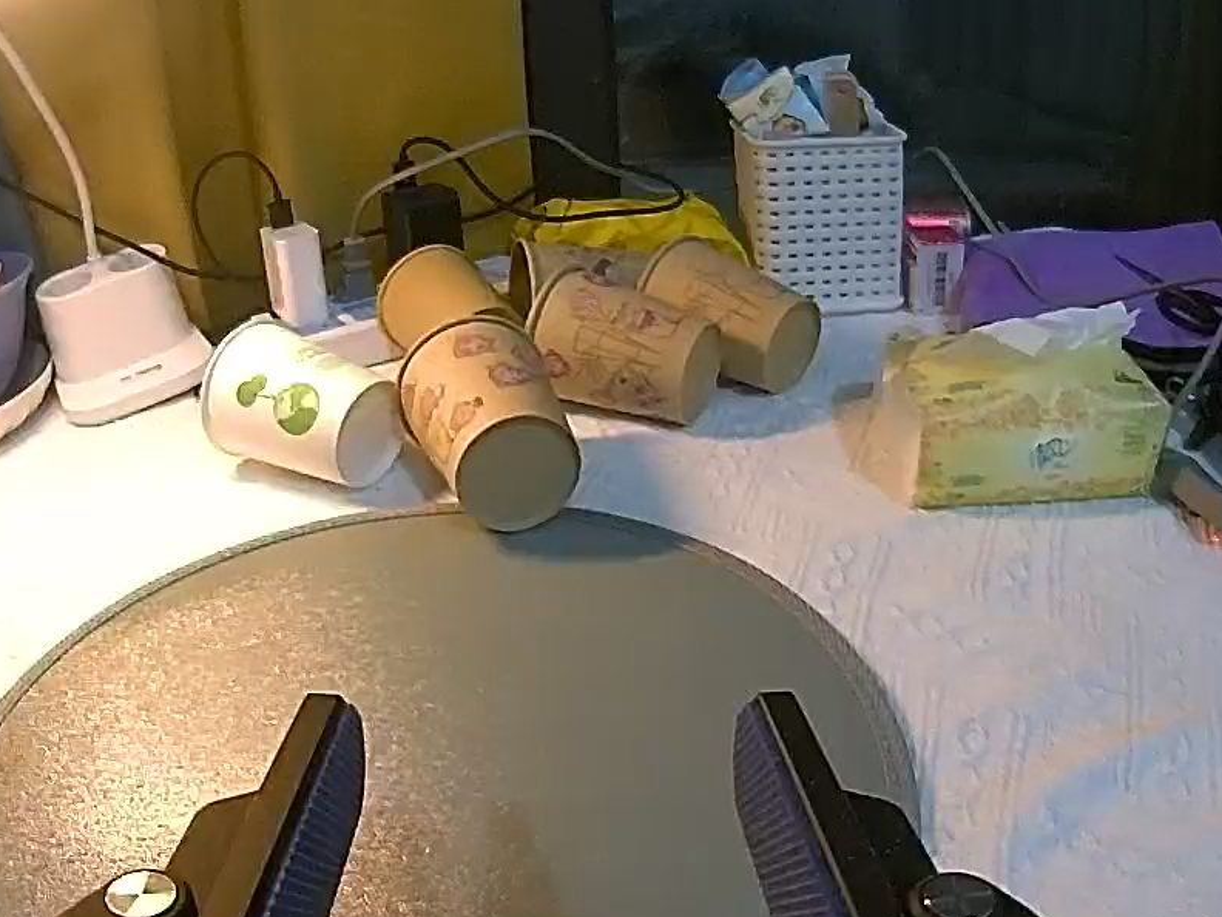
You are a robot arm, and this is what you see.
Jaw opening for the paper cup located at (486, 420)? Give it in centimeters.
Something like 5.7 cm.
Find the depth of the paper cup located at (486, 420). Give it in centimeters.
Estimated at 37.1 cm.
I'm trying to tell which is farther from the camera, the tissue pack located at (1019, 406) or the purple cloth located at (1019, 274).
Looks like the purple cloth.
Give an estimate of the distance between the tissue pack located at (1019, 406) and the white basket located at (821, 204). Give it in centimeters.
It's about 23.5 cm.
